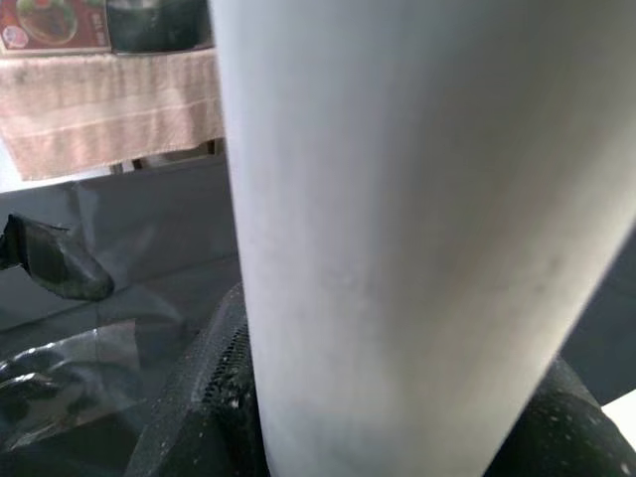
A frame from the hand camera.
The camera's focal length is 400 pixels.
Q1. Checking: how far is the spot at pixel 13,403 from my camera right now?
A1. 0.230 metres

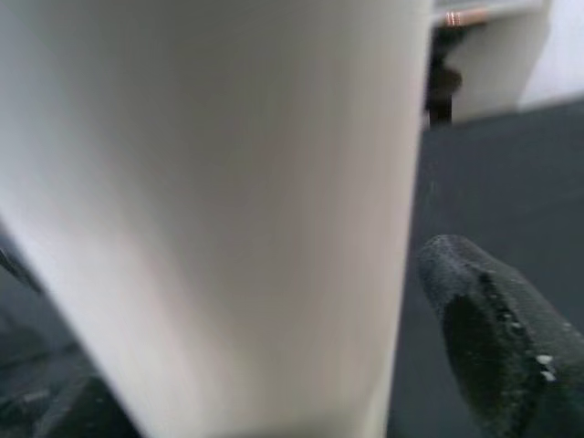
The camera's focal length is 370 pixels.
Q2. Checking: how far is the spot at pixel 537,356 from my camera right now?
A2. 0.057 metres

